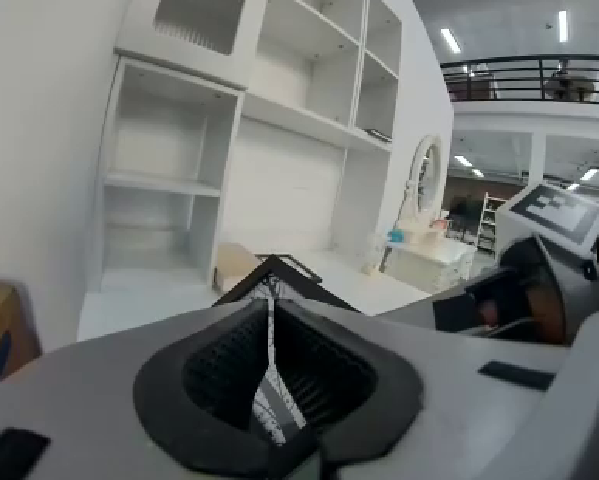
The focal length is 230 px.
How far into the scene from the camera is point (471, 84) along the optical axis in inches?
132.14

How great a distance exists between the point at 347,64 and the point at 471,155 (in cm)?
558.3

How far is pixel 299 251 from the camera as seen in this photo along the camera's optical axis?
1073 millimetres

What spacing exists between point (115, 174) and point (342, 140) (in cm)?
81.0

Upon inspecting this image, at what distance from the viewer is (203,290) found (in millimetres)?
563

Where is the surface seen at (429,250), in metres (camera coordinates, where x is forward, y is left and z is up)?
(1.572, -0.899, -0.096)

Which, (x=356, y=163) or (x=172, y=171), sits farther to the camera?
(x=356, y=163)

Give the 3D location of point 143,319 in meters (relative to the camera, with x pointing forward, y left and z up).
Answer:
(0.399, 0.294, -0.169)

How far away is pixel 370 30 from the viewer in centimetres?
84.9

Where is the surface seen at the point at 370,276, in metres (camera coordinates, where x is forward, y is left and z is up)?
(0.952, -0.285, -0.150)

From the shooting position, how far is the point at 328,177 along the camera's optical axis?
3.521ft

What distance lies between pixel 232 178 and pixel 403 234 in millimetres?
1321

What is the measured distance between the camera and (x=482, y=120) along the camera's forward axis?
10.882ft

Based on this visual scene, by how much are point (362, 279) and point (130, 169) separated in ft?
2.896

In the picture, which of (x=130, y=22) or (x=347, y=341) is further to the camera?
(x=130, y=22)

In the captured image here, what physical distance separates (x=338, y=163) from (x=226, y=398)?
1111 mm

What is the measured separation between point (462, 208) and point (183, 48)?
660.3 centimetres

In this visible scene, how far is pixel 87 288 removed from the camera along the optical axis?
0.391m

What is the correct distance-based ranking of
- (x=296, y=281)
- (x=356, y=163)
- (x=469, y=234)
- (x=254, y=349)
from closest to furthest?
(x=254, y=349)
(x=296, y=281)
(x=356, y=163)
(x=469, y=234)

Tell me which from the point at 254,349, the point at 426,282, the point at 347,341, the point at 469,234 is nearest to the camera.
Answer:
the point at 347,341

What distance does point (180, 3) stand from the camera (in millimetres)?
284

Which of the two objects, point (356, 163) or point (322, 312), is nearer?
point (322, 312)

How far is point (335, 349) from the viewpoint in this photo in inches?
3.16
